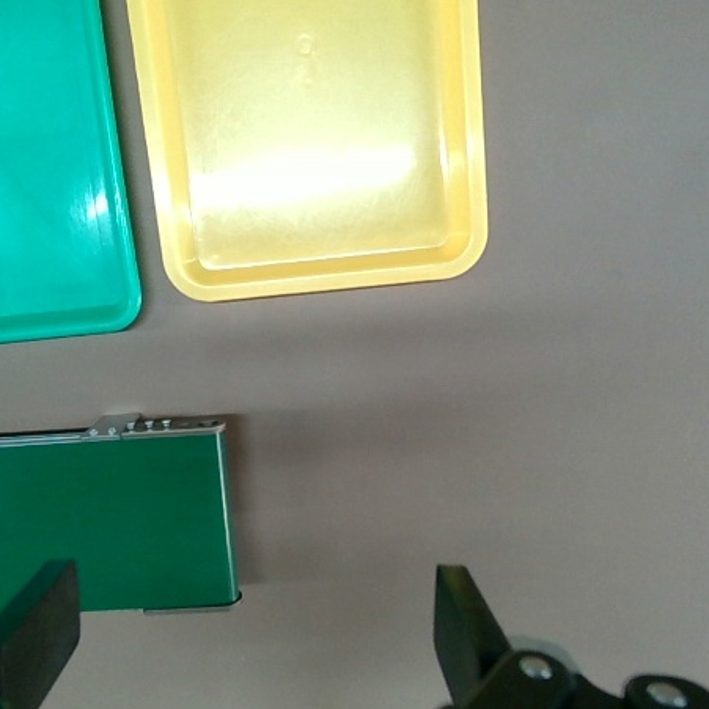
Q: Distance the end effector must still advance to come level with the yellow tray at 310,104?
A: About 36cm.
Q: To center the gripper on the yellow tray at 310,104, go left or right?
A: Right.
